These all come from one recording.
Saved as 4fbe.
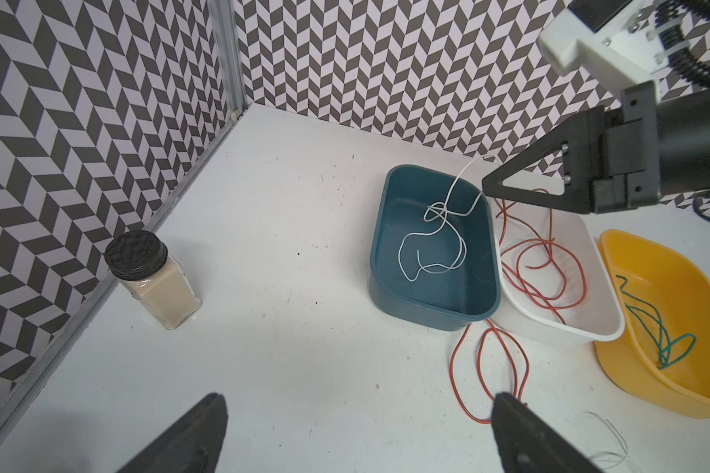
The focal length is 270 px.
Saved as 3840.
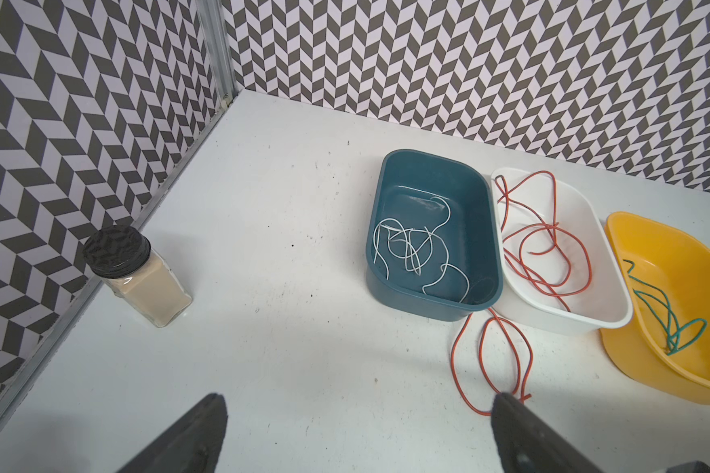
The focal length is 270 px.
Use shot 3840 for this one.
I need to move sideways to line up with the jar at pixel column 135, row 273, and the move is 0.191 metres to the left.
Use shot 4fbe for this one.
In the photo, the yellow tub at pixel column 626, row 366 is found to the right of the gripper.
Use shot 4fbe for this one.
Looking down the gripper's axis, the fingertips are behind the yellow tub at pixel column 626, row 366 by 0.176 metres.
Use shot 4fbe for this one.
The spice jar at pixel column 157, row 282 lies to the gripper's left.
